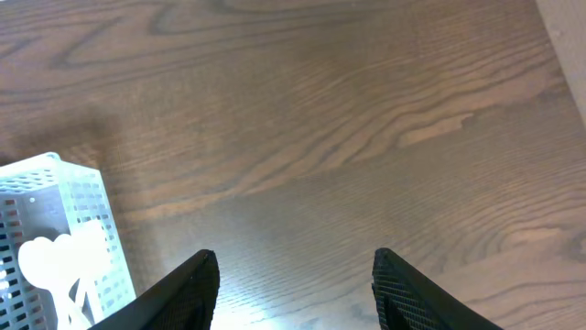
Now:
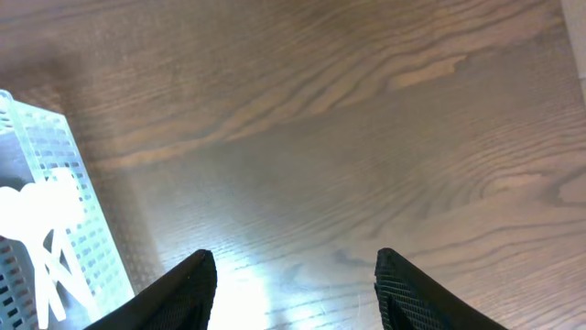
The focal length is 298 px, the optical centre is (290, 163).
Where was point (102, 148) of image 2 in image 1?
[130, 200]
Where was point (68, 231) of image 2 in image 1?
[95, 283]
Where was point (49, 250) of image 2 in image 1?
[74, 300]
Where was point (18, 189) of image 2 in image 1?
[52, 239]
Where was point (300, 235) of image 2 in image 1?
[316, 288]
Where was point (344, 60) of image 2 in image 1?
[357, 119]
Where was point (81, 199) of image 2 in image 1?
[108, 250]
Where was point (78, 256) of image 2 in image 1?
[103, 307]
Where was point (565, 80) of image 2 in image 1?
[573, 135]
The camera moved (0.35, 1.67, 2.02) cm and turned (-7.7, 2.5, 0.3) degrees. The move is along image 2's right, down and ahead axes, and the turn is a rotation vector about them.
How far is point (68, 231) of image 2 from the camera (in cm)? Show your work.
In image 1: (95, 283)
Lens distortion: small
Corrected for the turn = (95, 283) rotated by (7.7, -2.5, -0.3) degrees = (86, 242)
Parallax in x = 86 - 68 = 18 px
Pixels from centre = 86 - 290 = -204 px
Depth = (focal length · move right - pixels from centre · move ahead) / parallax = (298 · 0.35 - (-204) · 2.02) / 18 = (104.3 - (-412.08)) / 18 = 516.38 / 18 = 28.7 cm
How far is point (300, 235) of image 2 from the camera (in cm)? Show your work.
In image 1: (316, 288)
Lens distortion: small
Corrected for the turn = (316, 288) rotated by (7.7, -2.5, -0.3) degrees = (303, 243)
Parallax in y = 243 - 235 = 8 px, too small to triangulate
Estimated depth ≈ 39.1 cm
